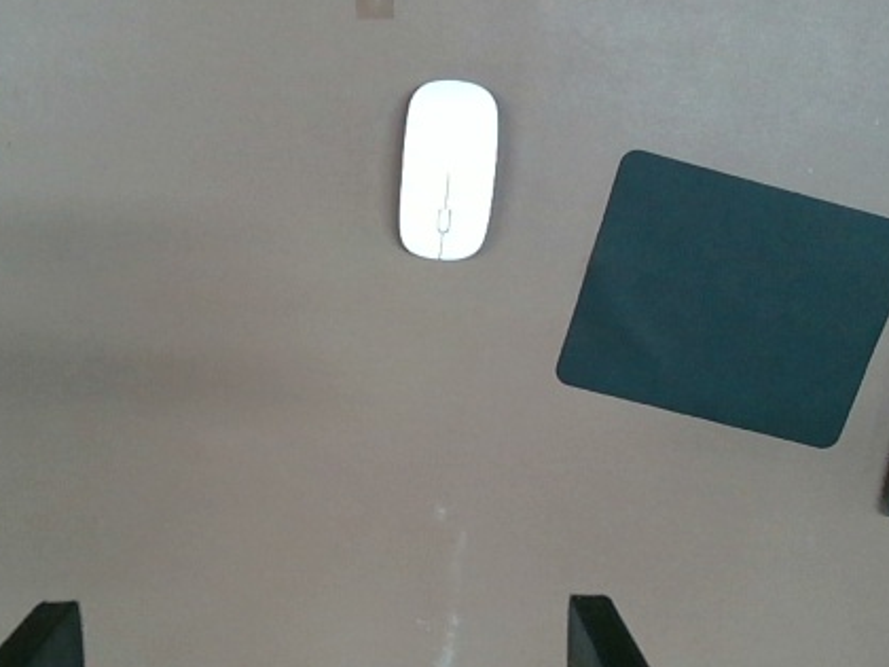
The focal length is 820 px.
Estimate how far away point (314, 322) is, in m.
0.55
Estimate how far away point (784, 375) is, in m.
0.56
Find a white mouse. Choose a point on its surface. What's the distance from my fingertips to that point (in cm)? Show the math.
Where the fingertips would meet: pixel (329, 613), depth: about 16.4 cm
White mouse: pixel (451, 115), depth: about 51.2 cm
Ahead = object depth - fingertip depth = 51.2 - 16.4 = 34.8 cm
Right of the fingertips: about 5.4 cm
Down from the fingertips: about -17.9 cm
Distance = sqrt(ahead^2 + right^2 + down^2) = sqrt(34.8^2 + 5.4^2 + (-17.9)^2) = 39.5 cm
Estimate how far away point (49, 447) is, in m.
0.57
